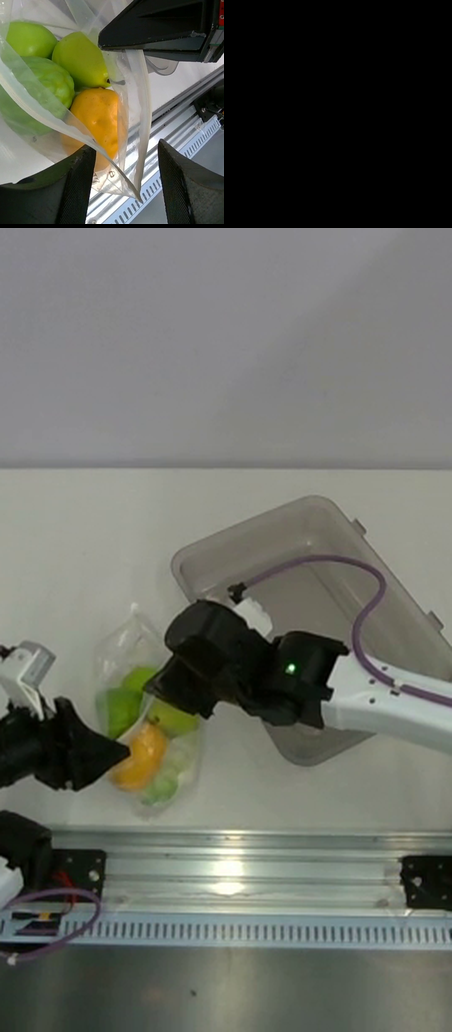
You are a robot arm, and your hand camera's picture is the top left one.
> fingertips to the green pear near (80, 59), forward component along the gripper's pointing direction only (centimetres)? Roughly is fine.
Close to 9 cm.
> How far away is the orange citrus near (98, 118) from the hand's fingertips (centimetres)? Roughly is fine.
Estimated at 4 cm.
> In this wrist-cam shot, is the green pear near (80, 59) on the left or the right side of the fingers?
Left, as far as I can tell.
